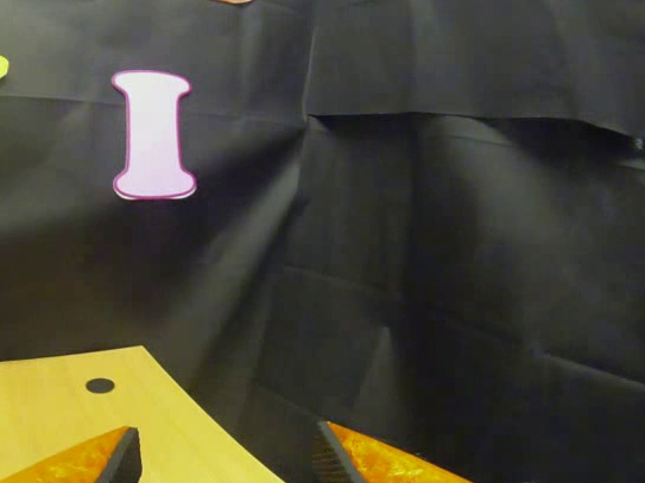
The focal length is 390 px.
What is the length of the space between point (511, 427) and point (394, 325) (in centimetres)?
35.6

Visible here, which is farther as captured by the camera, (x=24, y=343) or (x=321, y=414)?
(x=321, y=414)

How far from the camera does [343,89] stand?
81.9cm

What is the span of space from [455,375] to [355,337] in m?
0.256

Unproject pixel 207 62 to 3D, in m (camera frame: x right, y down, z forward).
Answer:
(-0.226, -0.453, 0.719)

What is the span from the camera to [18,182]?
0.481 meters

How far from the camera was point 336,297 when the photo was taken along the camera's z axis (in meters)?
0.868

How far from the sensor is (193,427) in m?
0.483

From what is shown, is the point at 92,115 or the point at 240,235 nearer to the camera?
the point at 92,115

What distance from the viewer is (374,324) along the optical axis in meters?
0.813

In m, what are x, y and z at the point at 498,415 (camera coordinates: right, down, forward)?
(0.358, 0.356, 0.597)

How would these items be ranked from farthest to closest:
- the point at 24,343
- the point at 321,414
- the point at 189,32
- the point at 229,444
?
1. the point at 321,414
2. the point at 189,32
3. the point at 24,343
4. the point at 229,444

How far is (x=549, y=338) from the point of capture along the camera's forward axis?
0.560m

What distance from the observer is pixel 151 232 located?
69.7cm

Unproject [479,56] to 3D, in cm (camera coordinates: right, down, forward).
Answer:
(32.2, -39.3, 60.0)

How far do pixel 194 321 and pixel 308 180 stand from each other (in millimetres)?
469

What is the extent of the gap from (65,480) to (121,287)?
0.685m

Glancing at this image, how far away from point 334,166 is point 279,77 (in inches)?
11.19

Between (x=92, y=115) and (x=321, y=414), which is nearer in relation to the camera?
(x=92, y=115)

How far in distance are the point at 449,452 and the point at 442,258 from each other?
44.8cm

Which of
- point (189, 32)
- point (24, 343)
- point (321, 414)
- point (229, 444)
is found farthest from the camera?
point (321, 414)

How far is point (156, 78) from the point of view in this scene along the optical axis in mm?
644

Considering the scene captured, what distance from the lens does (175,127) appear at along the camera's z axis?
689 millimetres
